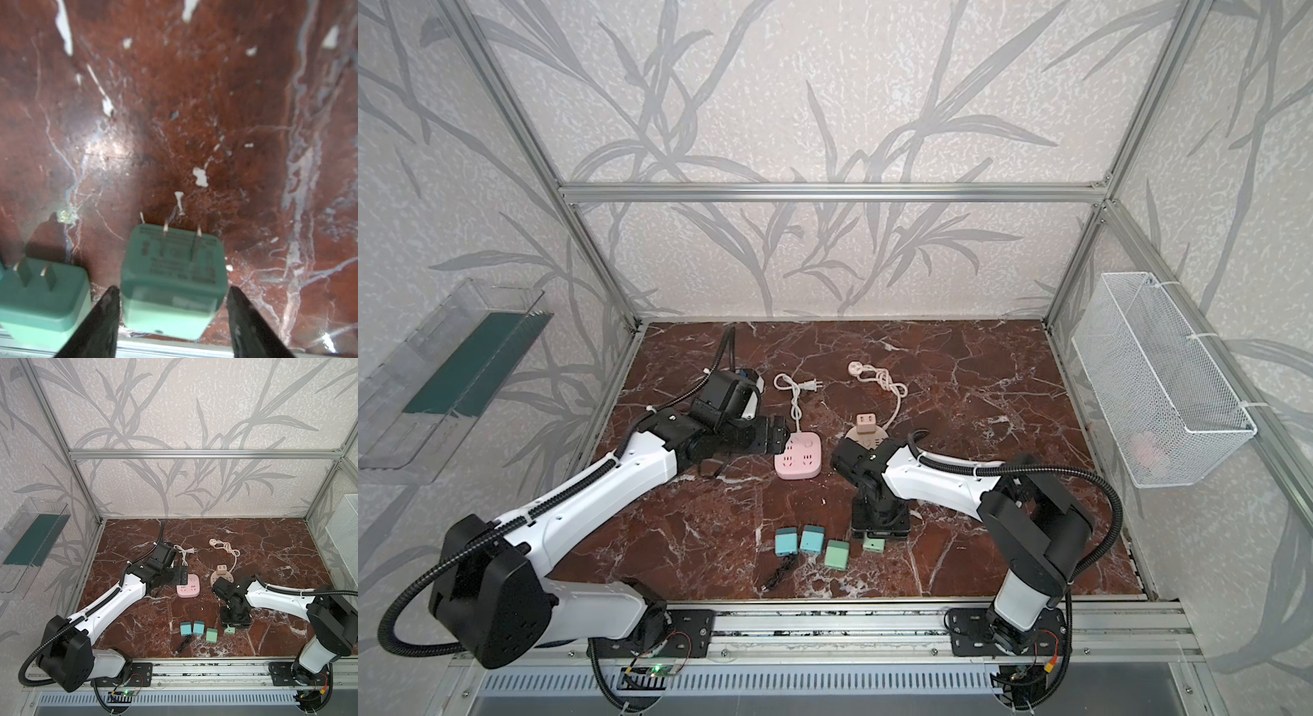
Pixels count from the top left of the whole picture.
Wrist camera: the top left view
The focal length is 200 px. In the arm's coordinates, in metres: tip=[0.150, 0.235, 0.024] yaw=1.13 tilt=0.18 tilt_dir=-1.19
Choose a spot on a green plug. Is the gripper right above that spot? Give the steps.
Green plug: pixel (172, 272)
Going straight down, the gripper lands at: (168, 295)
Offset right in the picture ≈ 0.003 m
Offset up in the picture ≈ 0.027 m
Picture right, in the arm's axes = (cos(yaw), sin(yaw)) = (cos(1.13), sin(1.13)) = (0.427, 0.904)
Picture up, in the arm's axes = (-sin(yaw), cos(yaw)) = (-0.904, 0.427)
Move = offset right × picture right + offset up × picture up = 0.003 × (0.427, 0.904) + 0.027 × (-0.904, 0.427) = (-0.023, 0.014) m
New position = tip + move = (0.150, 0.235) + (-0.023, 0.014) = (0.127, 0.249) m
Distance to move = √((-0.023)² + 0.014²) = 0.027 m
Lined up (within 0.02 m)? 0.027 ≥ 0.02, so no
